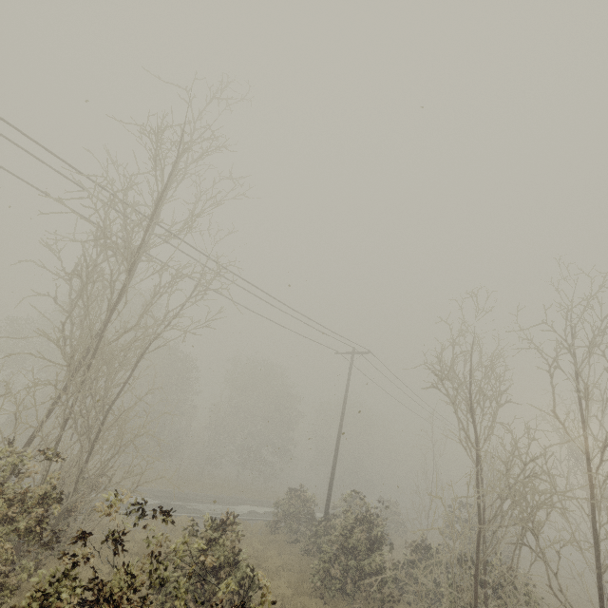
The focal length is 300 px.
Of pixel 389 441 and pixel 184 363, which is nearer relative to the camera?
pixel 184 363

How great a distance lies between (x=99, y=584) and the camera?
337cm

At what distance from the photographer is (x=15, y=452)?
19.2 ft

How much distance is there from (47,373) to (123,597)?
28.3 meters

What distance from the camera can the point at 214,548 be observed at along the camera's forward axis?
26.7 feet

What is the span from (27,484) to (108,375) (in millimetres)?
4225

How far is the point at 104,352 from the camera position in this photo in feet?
32.4

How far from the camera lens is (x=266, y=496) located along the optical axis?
34.9 meters

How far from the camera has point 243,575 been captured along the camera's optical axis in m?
8.05

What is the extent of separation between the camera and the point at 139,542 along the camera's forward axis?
41.9 ft

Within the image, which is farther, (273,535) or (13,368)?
(13,368)

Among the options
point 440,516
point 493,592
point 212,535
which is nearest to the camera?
point 212,535

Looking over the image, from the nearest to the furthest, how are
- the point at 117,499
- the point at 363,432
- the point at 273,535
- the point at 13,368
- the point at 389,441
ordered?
the point at 117,499, the point at 273,535, the point at 13,368, the point at 363,432, the point at 389,441

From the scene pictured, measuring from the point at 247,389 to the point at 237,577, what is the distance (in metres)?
33.7

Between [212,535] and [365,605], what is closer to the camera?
[212,535]

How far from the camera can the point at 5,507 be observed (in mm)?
5625

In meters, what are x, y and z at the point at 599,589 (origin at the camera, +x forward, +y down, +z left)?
(6.53, 6.13, -6.35)

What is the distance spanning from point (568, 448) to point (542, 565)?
23.9 metres

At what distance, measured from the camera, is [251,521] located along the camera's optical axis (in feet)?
71.6

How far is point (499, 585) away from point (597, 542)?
449 cm
